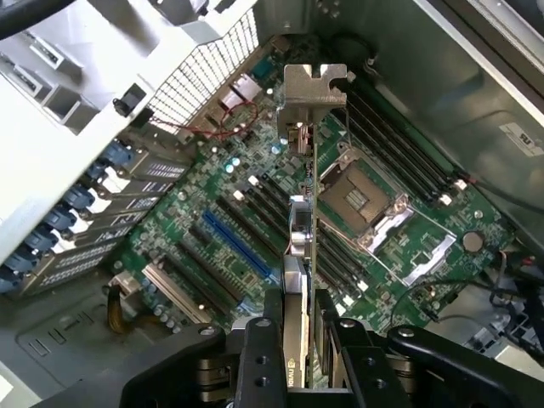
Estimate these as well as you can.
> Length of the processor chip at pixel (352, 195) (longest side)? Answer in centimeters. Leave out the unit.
6.7
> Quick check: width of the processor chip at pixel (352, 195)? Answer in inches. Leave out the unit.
1.9
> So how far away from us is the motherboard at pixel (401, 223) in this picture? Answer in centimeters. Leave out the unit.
32.1
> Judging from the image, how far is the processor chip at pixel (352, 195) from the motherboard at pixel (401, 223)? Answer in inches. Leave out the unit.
2.1
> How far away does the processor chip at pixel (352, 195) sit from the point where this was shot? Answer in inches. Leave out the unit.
13.1
